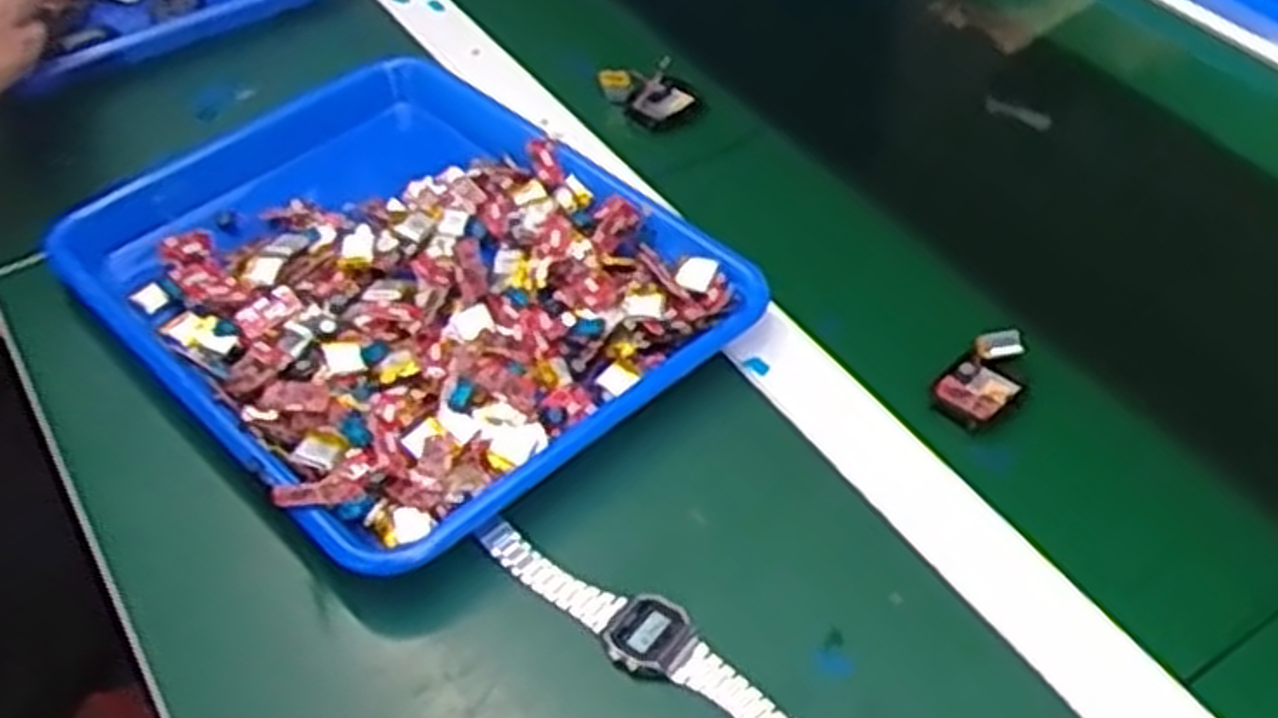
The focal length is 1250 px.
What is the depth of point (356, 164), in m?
0.641
